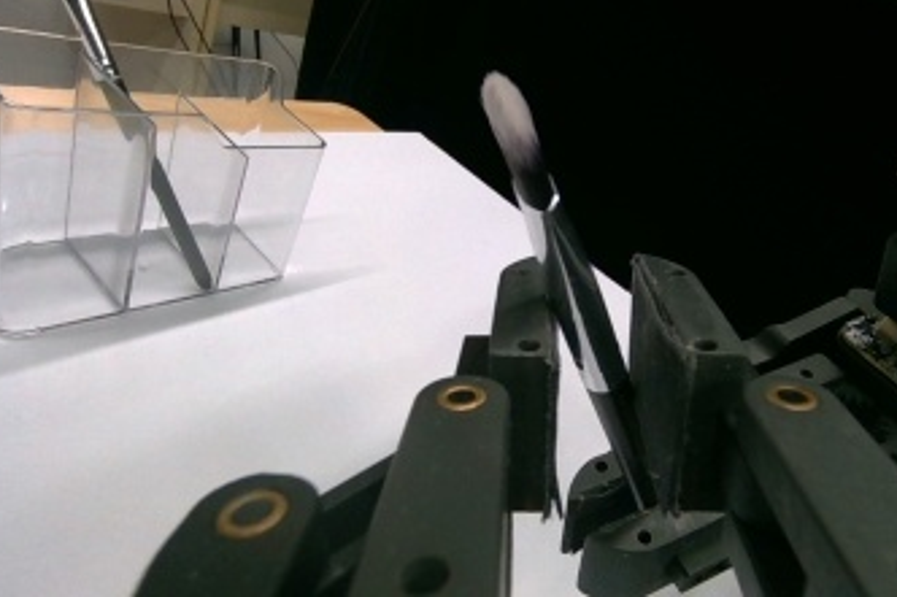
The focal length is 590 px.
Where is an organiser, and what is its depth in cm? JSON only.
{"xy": [71, 257], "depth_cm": 22.8}
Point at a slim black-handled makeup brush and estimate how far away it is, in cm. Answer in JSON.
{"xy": [79, 17], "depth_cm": 22.8}
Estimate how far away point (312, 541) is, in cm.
5.5
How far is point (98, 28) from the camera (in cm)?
23.3
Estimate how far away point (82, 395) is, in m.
0.223
